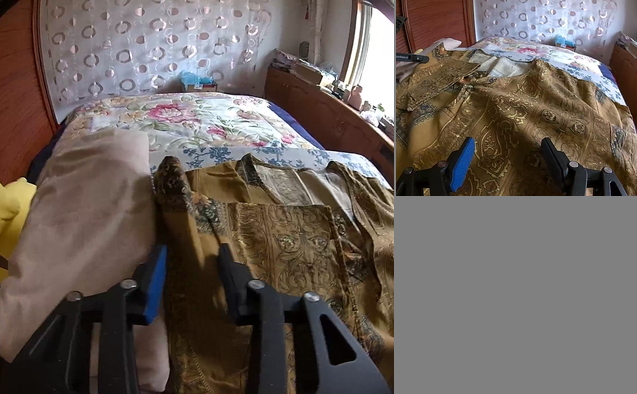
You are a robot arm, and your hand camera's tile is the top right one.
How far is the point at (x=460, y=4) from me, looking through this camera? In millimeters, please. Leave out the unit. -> 918
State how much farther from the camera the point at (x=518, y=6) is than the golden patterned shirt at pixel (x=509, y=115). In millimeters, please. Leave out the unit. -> 1495
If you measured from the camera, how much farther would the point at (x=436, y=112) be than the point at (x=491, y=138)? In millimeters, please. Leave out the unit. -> 22
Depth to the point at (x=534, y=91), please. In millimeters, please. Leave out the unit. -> 202
